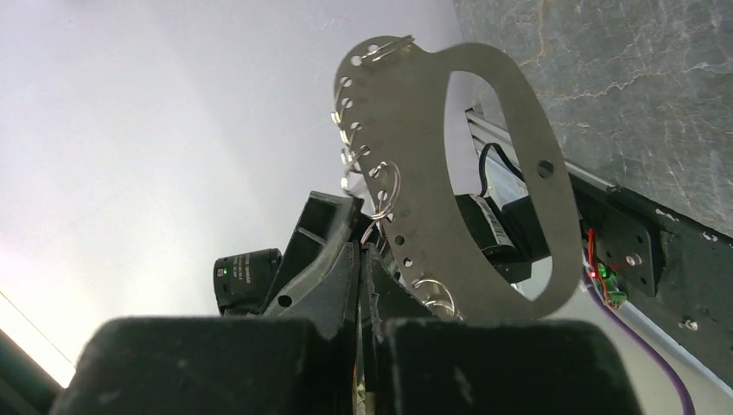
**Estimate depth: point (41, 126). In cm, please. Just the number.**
59.0

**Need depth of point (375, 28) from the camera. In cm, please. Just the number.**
56.9

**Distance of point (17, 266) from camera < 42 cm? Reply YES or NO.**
NO

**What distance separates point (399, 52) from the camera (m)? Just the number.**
0.165

